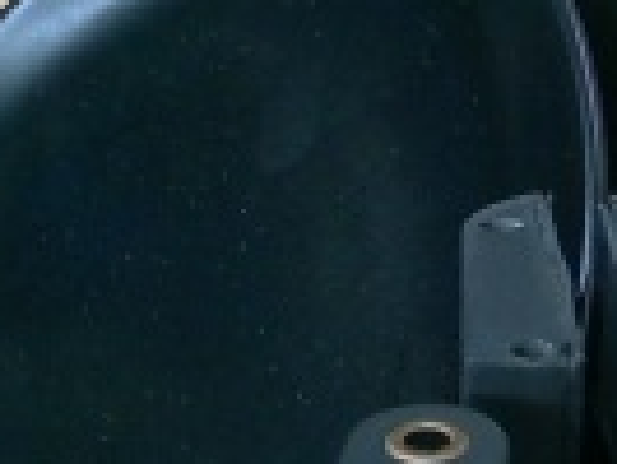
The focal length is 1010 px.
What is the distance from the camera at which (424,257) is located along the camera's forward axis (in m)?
0.167

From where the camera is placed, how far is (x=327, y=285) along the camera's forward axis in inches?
7.28

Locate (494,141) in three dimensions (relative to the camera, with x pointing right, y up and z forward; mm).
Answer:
(30, 14, 158)

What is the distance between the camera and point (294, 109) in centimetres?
20.6

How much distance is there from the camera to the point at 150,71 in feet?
0.786

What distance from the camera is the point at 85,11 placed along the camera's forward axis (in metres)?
0.254

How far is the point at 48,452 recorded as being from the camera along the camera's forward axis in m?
0.214

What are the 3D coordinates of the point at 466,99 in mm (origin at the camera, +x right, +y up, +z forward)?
(27, 22, 167)

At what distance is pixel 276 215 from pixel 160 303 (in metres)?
0.033

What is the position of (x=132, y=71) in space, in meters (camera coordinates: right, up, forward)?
(-0.039, 0.037, 0.243)

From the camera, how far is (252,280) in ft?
0.658

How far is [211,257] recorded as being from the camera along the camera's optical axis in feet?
0.692

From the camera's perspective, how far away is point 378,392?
0.538ft

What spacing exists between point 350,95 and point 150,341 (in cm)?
6.5
